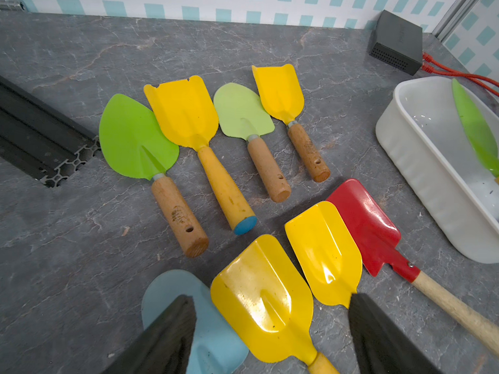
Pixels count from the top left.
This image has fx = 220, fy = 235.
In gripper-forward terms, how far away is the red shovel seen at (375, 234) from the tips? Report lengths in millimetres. 142 mm ahead.
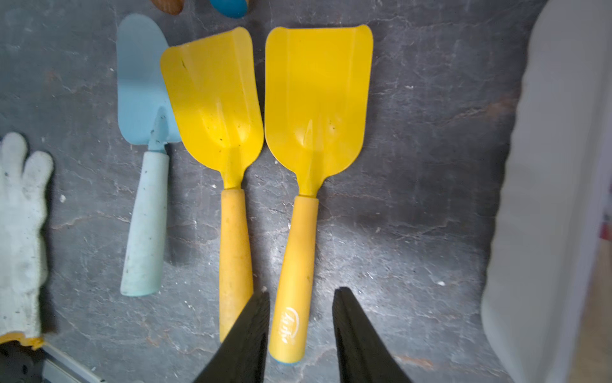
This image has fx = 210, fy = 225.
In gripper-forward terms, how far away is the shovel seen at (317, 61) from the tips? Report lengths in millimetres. 96 mm ahead.
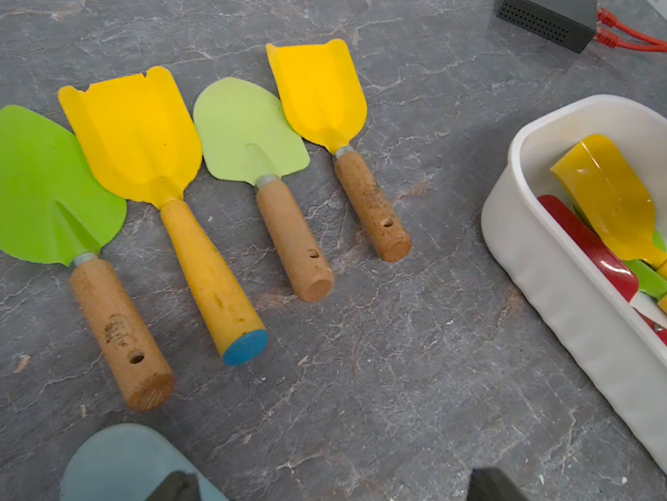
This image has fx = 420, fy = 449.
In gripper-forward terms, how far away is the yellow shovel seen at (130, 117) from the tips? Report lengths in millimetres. 223 mm ahead.
